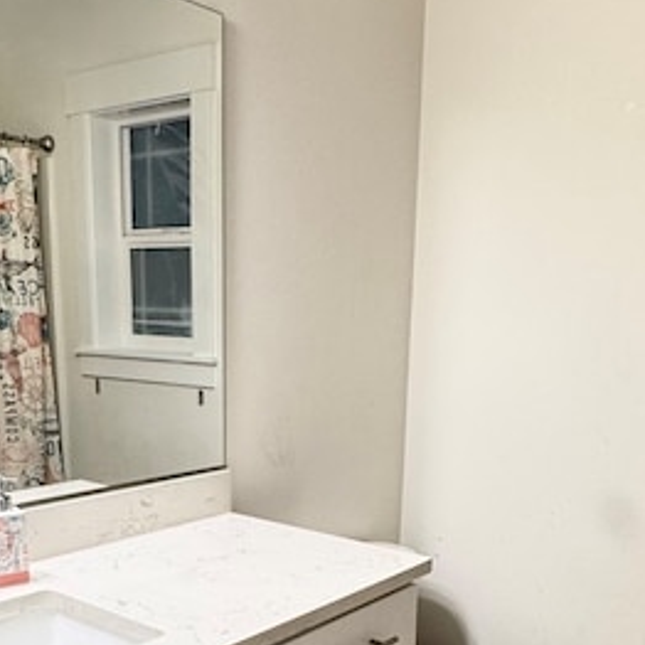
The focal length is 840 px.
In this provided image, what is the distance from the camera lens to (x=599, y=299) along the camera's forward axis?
2.10m

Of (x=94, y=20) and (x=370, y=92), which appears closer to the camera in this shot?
(x=94, y=20)

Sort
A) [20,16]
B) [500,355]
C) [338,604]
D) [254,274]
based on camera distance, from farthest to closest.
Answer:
1. [500,355]
2. [254,274]
3. [20,16]
4. [338,604]

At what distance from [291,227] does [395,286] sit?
1.48 ft

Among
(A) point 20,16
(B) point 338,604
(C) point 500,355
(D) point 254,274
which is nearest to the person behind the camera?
(B) point 338,604

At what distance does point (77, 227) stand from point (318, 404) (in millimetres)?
761

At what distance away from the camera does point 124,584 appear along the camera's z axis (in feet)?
4.32

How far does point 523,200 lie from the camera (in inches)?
87.9

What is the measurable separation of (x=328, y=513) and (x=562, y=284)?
32.6 inches

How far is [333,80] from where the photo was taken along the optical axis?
212cm

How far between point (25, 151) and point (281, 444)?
2.75ft

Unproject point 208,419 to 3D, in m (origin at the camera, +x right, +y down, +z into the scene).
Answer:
(-0.24, 0.22, 1.78)

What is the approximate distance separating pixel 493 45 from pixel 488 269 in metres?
0.55

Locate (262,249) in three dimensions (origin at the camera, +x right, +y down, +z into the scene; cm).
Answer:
(-13, -14, 193)

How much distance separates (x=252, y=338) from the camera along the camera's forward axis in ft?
6.25

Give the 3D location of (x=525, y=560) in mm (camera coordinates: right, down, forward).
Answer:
(554, 649, 2184)

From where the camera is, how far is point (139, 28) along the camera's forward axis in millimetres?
1664

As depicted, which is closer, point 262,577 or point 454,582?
point 262,577

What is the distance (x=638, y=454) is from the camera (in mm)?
2015

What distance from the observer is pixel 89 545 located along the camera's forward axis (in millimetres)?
1521

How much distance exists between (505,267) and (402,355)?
1.22 feet

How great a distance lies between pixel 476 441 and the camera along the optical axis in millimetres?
2288

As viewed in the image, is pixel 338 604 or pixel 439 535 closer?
pixel 338 604
